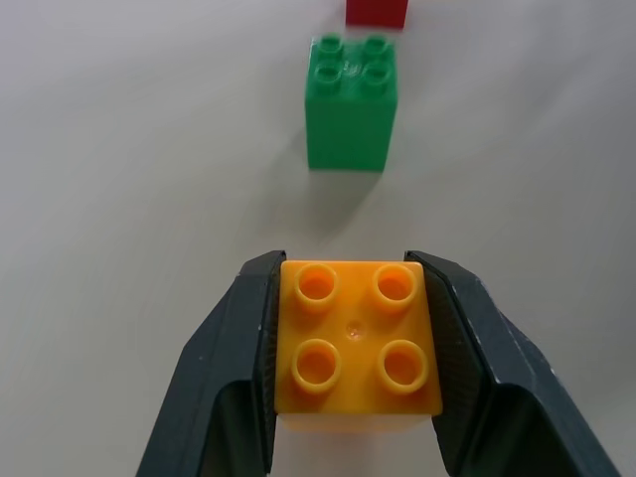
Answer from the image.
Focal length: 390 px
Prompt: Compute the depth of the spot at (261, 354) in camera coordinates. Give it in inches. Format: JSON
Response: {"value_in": 2.6}

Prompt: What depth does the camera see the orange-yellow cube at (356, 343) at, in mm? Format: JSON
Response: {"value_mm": 80}

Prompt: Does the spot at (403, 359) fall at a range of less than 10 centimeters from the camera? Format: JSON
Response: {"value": true}

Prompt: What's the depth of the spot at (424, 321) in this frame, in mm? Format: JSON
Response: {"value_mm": 82}

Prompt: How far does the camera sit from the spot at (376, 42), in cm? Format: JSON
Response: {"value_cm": 13.8}

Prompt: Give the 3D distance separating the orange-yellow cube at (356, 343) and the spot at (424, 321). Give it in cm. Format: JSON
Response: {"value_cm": 1.5}

